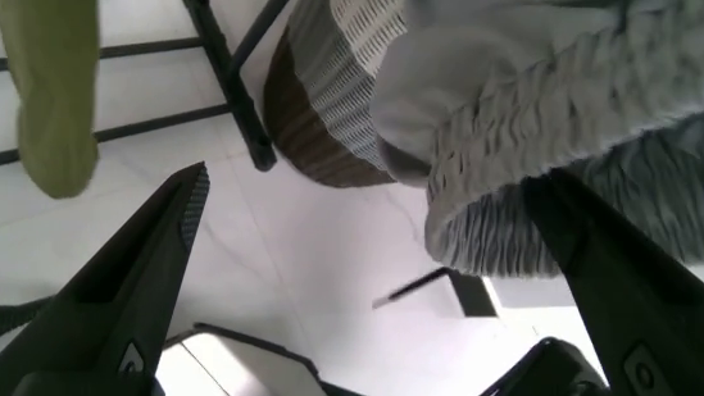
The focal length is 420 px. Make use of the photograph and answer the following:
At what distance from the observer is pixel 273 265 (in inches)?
31.07

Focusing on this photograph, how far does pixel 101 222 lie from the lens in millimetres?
633

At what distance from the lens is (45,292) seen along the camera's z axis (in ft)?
1.877

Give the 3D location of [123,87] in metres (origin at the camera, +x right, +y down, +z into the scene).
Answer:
(-0.399, -0.193, 0.697)

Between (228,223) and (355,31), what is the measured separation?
16.11 inches

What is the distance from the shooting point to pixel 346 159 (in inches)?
31.27

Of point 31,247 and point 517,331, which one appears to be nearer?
point 31,247

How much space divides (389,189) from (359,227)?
13.8cm

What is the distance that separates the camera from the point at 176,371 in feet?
1.412

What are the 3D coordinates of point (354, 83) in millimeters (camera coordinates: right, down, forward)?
(3, -172, 623)

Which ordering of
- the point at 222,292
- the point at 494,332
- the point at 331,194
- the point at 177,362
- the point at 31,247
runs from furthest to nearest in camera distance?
the point at 494,332 → the point at 331,194 → the point at 222,292 → the point at 31,247 → the point at 177,362

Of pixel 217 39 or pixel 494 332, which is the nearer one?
pixel 217 39

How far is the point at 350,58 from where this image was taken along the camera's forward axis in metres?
0.592

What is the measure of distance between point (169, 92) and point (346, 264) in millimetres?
487

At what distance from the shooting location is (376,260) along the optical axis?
0.933 m

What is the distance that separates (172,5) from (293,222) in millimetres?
487

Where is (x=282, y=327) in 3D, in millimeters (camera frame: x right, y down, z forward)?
(-129, 239, 770)

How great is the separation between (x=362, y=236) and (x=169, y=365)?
548 mm

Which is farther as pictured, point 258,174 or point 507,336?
point 507,336

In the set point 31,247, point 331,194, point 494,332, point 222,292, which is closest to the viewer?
point 31,247

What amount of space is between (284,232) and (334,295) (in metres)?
0.164

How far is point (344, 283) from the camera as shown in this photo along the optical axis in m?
0.869

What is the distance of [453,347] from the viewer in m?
0.979
